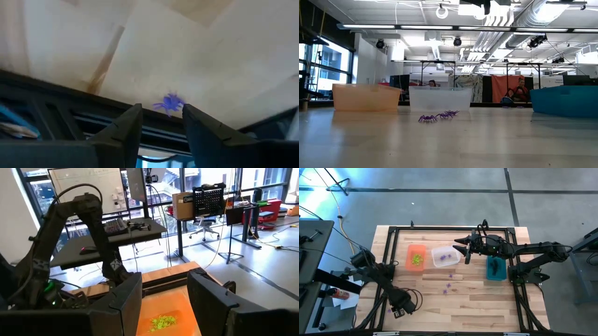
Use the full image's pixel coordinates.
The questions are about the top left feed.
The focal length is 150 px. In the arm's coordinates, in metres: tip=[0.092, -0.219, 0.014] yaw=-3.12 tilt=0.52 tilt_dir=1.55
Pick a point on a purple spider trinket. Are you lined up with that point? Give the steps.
Purple spider trinket: pixel (170, 103)
Spot straight below the gripper: (163, 82)
Error right in the picture ~ 0.008 m
Error up in the picture ~ -0.033 m
Picture right, in the arm's axes = (cos(yaw), sin(yaw)) = (cos(-3.12), sin(-3.12)) = (-1.000, -0.022)
Picture up, in the arm's axes = (-sin(yaw), cos(yaw)) = (0.022, -1.000)
Move = error right * picture right + error up * picture up = 0.008 * (-1.000, -0.022) + (-0.033) * (0.022, -1.000) = (-0.009, 0.033) m
New position = tip + move = (0.092, -0.219) + (-0.009, 0.033) = (0.083, -0.186) m
Length of the move = sqrt((-0.009)**2 + 0.033**2) = 0.034 m
Lined up (within 0.02 m)? 0.034 >= 0.02, so no
